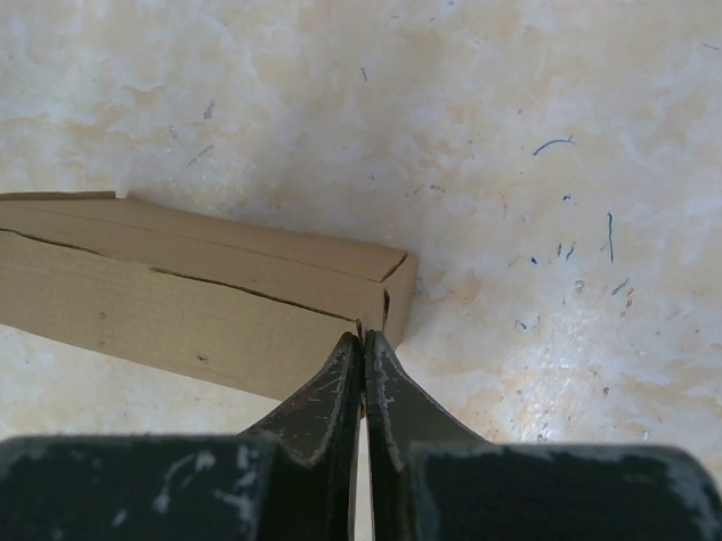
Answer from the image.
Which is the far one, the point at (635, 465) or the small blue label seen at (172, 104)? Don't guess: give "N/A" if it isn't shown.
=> N/A
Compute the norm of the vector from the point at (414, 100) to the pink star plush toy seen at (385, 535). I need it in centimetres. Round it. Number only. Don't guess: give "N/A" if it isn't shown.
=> N/A
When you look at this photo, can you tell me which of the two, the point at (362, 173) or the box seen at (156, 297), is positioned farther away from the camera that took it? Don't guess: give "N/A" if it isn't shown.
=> point at (362, 173)
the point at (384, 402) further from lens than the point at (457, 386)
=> no
